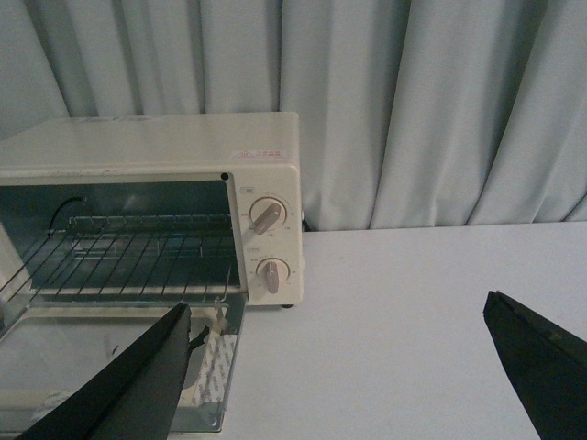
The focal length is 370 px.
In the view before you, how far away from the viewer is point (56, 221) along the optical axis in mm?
512

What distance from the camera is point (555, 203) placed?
604mm

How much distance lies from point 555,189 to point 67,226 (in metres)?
0.753

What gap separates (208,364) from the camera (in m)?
0.400

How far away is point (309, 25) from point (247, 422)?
1.476 feet

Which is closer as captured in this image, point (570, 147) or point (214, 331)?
point (214, 331)

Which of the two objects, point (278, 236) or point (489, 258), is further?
point (489, 258)

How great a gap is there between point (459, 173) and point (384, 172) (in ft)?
0.386

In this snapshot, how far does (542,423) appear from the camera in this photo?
81mm

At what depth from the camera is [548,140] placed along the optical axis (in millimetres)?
517

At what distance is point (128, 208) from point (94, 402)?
52.2 cm

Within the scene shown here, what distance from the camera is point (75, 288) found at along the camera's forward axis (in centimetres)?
43.9

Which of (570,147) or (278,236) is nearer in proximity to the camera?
(278,236)

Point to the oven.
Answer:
[165,147]

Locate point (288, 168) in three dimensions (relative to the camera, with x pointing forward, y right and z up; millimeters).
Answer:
(345, -5, 53)

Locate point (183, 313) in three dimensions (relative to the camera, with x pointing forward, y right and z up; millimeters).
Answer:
(94, -29, -23)

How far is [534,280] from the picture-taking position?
0.510m

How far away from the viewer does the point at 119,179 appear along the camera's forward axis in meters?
0.348
